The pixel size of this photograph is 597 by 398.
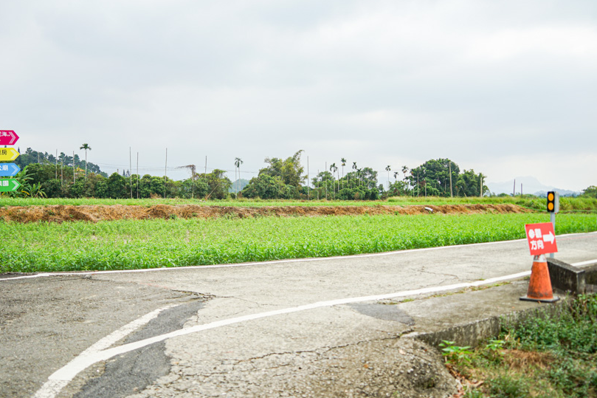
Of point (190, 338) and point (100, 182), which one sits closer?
point (190, 338)

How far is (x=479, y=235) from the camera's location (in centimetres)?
1339

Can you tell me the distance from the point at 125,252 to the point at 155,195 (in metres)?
34.7

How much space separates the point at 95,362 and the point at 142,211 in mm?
20396

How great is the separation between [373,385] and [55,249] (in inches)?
335

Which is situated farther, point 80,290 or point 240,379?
point 80,290

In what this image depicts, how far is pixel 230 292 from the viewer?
231 inches

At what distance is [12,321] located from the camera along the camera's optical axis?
4.42 metres

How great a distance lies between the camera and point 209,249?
910 centimetres

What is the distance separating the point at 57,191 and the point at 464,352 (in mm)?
44114

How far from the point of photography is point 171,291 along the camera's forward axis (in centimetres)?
590

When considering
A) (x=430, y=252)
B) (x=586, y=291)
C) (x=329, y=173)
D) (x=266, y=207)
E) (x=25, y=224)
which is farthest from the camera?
(x=329, y=173)

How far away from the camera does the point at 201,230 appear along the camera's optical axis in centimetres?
1571

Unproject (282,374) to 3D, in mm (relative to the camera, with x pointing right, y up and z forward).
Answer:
(-121, -1286, 3234)

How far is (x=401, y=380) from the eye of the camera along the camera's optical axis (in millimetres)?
3349

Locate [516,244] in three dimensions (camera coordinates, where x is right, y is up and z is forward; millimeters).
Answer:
(5997, -1257, 12197)

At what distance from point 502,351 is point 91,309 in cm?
437

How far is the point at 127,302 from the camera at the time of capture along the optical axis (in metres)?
5.27

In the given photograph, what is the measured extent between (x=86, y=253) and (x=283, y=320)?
230 inches

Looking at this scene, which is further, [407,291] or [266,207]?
[266,207]

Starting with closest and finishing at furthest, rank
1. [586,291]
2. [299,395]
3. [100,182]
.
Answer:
[299,395] < [586,291] < [100,182]

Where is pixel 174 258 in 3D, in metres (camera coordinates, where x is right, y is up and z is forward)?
(-2.42, -1.15, 8.53)

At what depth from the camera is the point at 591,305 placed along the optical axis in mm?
5408
